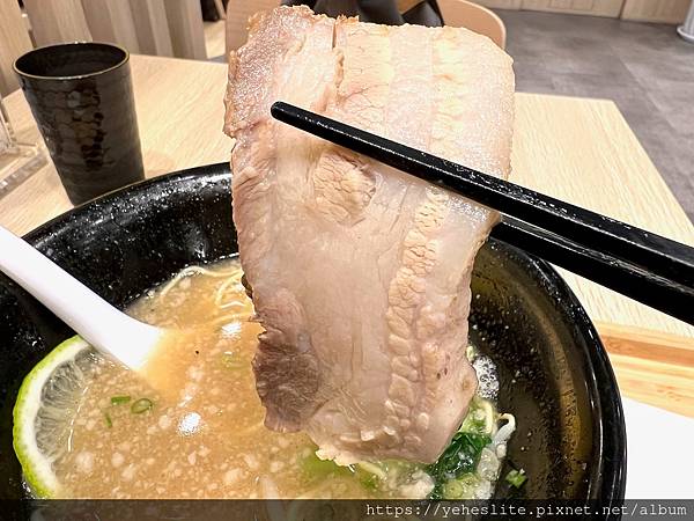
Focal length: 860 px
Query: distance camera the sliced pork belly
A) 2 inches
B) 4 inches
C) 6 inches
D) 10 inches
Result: D)
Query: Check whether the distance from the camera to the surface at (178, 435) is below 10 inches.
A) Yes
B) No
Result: B)
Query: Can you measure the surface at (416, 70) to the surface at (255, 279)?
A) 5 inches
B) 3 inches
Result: B)
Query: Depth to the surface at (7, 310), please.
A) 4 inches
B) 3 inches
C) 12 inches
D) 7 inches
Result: C)
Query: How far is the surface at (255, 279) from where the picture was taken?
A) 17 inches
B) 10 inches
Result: B)
